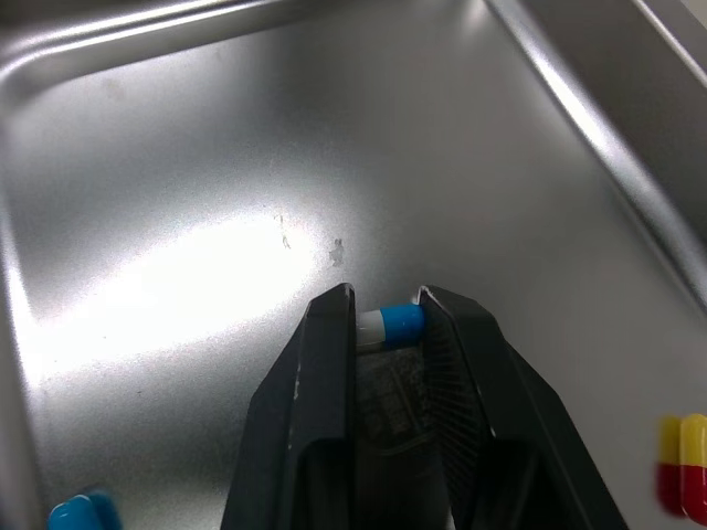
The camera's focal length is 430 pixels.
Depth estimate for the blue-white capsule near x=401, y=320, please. 10 centimetres
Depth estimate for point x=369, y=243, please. 11 centimetres
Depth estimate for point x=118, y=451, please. 9 centimetres
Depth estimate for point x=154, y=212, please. 11 centimetres
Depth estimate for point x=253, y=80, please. 13 centimetres
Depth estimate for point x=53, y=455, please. 9 centimetres
